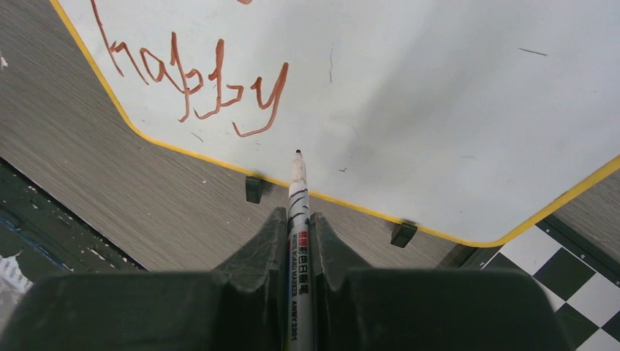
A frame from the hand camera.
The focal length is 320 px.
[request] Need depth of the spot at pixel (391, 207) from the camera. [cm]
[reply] Approximately 26.5 centimetres.
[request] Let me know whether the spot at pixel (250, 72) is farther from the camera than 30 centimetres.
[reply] No.
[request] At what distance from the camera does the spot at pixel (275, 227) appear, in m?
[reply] Approximately 0.118 metres.
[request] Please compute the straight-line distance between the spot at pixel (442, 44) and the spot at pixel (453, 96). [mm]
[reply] Approximately 32 millimetres.
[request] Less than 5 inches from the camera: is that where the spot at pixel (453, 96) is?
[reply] No.
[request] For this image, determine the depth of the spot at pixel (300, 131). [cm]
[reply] Approximately 22.9 centimetres.
